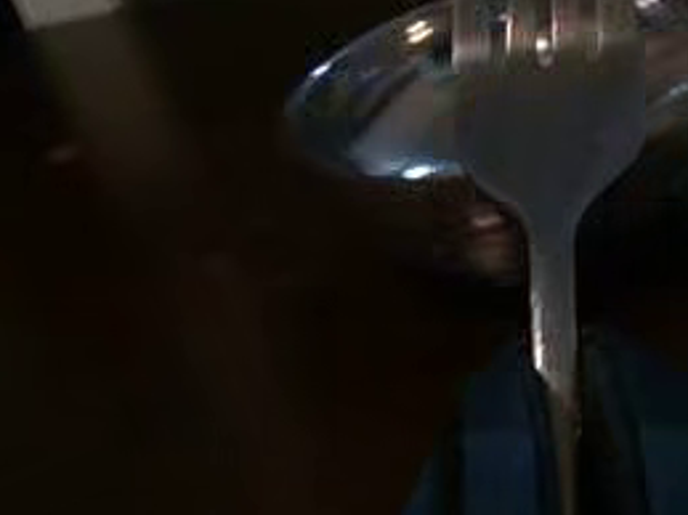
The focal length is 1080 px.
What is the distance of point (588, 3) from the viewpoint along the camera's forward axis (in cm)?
12.6

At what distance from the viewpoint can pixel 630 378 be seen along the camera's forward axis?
0.092 m

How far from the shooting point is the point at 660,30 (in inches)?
13.72

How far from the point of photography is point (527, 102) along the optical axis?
0.122 meters

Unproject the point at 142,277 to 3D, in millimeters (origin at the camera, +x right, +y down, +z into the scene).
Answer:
(-84, 8, 460)

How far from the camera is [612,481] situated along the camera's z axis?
8.2cm

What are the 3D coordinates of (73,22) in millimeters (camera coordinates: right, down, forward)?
(-215, -189, 868)

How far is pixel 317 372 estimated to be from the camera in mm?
359

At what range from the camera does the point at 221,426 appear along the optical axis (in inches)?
13.91

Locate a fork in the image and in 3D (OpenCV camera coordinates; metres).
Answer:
(537, 112), at (0.022, -0.017, 0.121)

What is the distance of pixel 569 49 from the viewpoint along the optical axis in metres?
0.124
